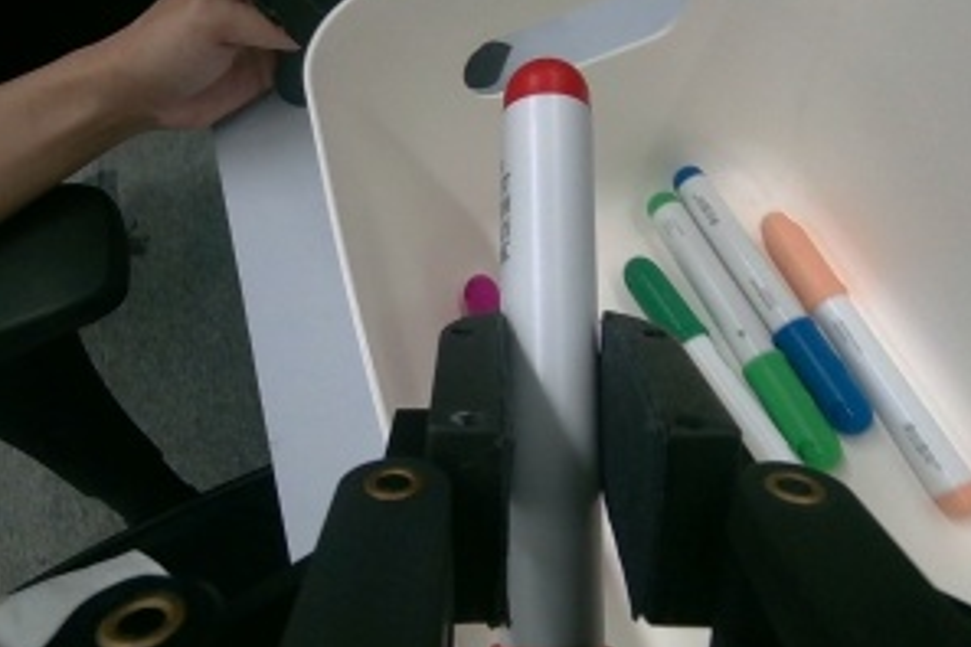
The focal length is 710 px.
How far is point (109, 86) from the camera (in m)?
0.343
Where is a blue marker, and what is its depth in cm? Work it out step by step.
Location: (799, 341)
Endpoints: (682, 172), (862, 429)
Size in pixels = √((862 − 682)² + (429 − 172)²) = 314 px
Physical size ≈ 12.9 cm
Depth = focal length × physical size / size in pixels = 710 × 12.9 / 314 = 29.2 cm
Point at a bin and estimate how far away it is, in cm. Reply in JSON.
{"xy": [900, 93], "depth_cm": 23.3}
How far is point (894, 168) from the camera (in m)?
0.250
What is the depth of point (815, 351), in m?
0.264
